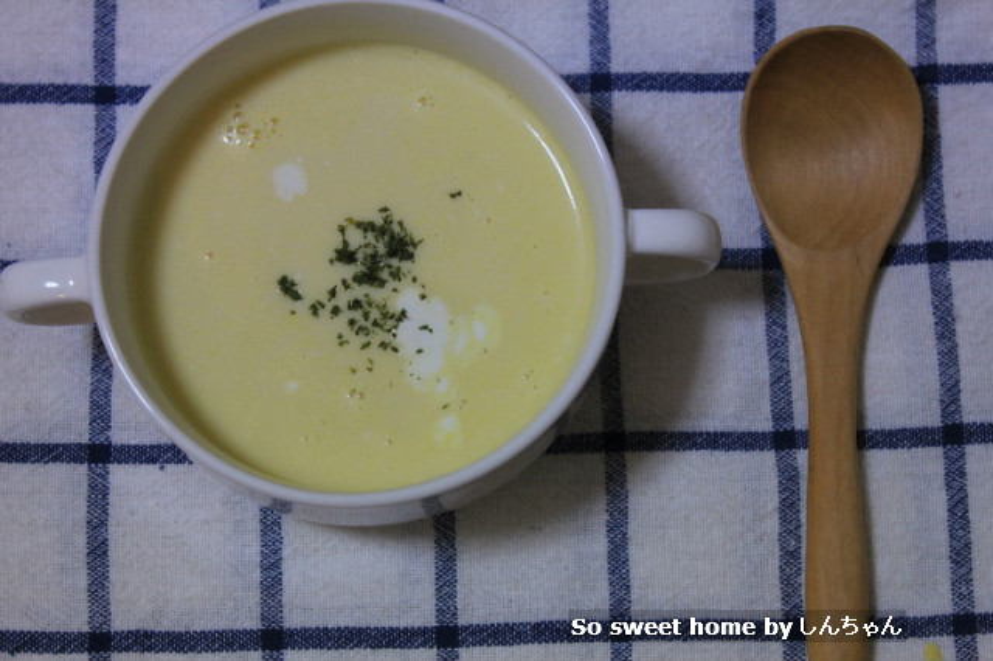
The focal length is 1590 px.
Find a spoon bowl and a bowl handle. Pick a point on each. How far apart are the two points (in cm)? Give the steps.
Spoon bowl: at (832, 137), depth ≈ 39.9 cm
Bowl handle: at (671, 245), depth ≈ 34.6 cm
Offset across the image ≈ 5.5 cm
Depth offset = 39.9 − 34.6 = 5.3 cm
Total distance = √(offset across the image² + depth offset²) = √(5.5² + 5.3²) = 7.6 cm
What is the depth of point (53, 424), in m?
0.388
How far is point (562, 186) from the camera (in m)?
0.373
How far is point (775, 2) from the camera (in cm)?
40.5
